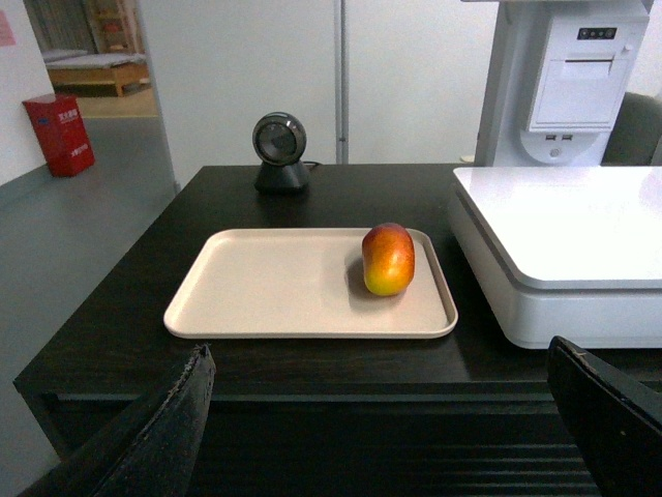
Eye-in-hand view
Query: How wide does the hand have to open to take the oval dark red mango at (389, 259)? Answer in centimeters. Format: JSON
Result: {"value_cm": 5.7}
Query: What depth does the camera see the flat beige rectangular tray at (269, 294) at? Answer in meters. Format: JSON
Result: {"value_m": 0.475}
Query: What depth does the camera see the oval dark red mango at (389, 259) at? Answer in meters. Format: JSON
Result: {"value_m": 0.446}
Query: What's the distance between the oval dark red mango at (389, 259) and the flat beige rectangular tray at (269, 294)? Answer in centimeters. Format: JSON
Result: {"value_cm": 14.3}
